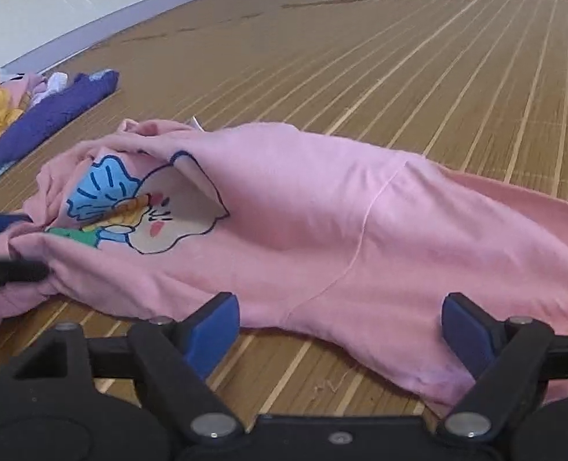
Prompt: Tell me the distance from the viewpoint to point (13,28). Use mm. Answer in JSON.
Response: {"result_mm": 1183}

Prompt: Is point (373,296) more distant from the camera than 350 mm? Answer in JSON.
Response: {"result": false}

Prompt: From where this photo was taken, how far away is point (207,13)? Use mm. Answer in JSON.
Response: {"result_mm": 1138}

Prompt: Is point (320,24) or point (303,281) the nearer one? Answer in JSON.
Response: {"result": "point (303,281)"}

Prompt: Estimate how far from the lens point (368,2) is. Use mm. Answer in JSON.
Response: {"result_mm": 702}

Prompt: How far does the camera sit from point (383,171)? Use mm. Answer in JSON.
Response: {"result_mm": 200}

